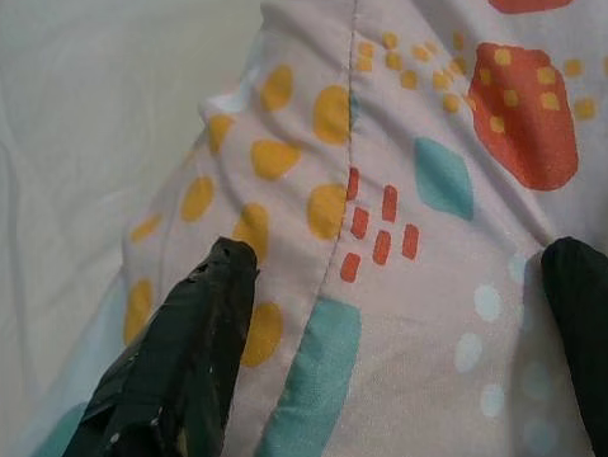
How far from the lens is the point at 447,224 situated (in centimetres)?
10.6

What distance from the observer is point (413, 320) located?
0.099 meters

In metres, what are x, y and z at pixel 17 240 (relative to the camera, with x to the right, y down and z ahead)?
(-0.154, 0.006, 0.293)

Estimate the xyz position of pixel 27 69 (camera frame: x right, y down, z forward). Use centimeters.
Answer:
(-18.0, -10.5, 35.0)

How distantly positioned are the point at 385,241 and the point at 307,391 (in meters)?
0.033

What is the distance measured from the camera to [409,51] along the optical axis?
0.116m

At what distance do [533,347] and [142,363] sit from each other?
0.072 meters

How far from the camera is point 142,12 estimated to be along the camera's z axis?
1.170 feet

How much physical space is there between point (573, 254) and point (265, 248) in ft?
0.199

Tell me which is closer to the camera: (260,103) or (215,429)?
(215,429)

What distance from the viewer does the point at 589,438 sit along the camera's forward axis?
91mm

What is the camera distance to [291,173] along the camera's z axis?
0.114 metres

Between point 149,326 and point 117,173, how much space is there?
0.772ft

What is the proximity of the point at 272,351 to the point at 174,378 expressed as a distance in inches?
1.26

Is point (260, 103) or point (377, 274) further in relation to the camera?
point (260, 103)

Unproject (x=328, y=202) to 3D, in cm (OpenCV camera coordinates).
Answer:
(0.5, -0.5, 10.8)

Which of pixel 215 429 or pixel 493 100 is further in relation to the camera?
pixel 493 100

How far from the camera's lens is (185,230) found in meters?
0.125

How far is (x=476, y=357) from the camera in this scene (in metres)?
0.098

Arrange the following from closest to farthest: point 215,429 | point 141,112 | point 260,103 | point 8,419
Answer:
point 215,429 < point 260,103 < point 8,419 < point 141,112

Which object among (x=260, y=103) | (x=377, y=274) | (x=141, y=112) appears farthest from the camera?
(x=141, y=112)

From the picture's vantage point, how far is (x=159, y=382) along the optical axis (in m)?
0.070

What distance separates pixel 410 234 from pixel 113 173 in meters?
0.234
